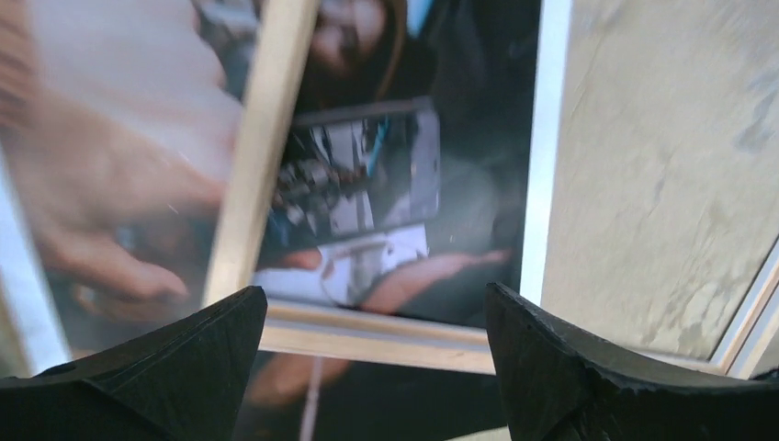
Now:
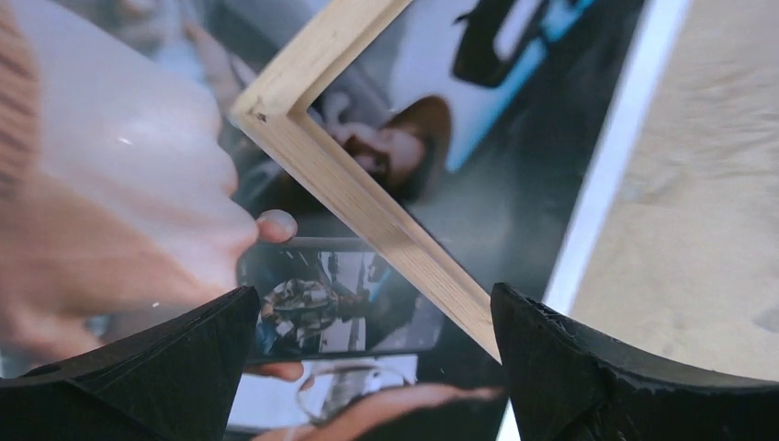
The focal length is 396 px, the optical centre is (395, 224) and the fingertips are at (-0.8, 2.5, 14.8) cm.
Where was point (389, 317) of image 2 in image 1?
[389, 188]
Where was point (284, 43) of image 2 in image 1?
out of view
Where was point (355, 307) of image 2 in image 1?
[356, 183]
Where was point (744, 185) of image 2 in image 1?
[693, 1]
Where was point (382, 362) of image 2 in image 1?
[393, 237]
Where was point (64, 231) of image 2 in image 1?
[77, 146]
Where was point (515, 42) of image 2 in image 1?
out of view
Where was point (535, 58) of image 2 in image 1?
out of view
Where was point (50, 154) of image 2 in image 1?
[50, 72]
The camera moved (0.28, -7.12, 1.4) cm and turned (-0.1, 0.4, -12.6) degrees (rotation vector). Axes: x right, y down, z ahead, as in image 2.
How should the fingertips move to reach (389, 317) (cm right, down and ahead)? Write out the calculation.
Same point in image 1: (389, 188)
Lens distortion: small
Corrected for the turn = (389, 188) rotated by (0.1, -0.4, 12.6) degrees = (394, 187)
Shift in y = 187 - 317 = -130 px
Pixels from centre = 187 - 224 = -37 px
Depth = (focal length × move down - pixels from centre × move ahead) / shift = (396 × (-7.12) - (-37) × 1.4) / (-130) = (-2819.52 - (-51.8)) / (-130) = -2767.72 / (-130) = 21.3 cm
Right of the camera = (x - centre x) × depth / focal length = (389 - 395) × 21.3 / 396 = -0.3 cm
Down from the camera = (y - centre y) × depth / focal length = (317 - 224) × 21.3 / 396 = 5.0 cm
Offset = (right, down, depth) - fingertips = (-0.3, 5.0, 21.3) - (-0.8, 2.5, 14.8) = (0.5, 2.5, 6.5) cm
Between the fingers? no
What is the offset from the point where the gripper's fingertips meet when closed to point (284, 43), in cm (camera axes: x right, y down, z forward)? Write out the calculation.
Same point in image 1: out of view, so can't triangulate
Depth by eye ≈ 15.5 cm
Right of the camera = (x - centre x) × depth / focal length = (284 - 395) × 15.5 / 396 = -4.3 cm
Down from the camera = (y - centre y) × depth / focal length = (43 - 224) × 15.5 / 396 = -7.1 cm
Offset = (right, down, depth) - fingertips = (-4.3, -7.1, 15.5) - (-0.8, 2.5, 14.8) = (-3.5, -9.6, 0.7) cm
Between the fingers? no
